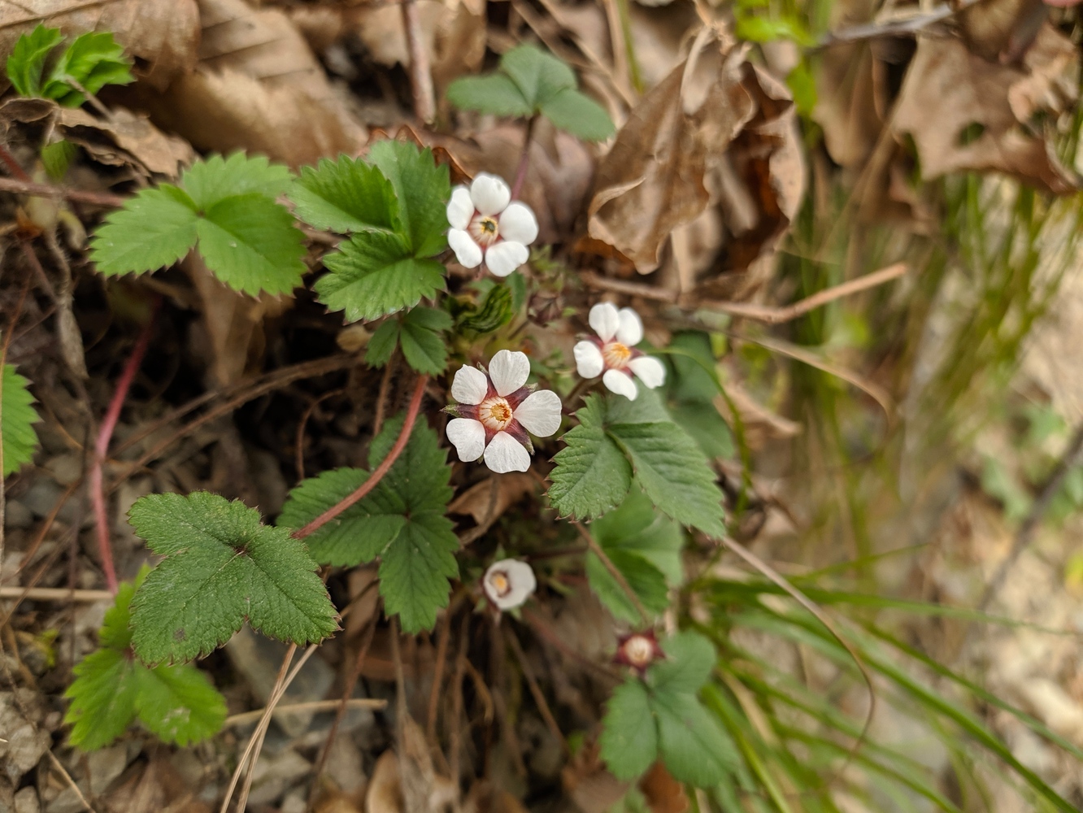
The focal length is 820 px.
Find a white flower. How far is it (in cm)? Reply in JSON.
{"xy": [501, 412], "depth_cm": 12.2}
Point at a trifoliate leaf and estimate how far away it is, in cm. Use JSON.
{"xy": [389, 524], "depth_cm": 12.8}
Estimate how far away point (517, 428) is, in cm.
12.0
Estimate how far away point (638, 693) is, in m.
0.15
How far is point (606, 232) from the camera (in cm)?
16.4
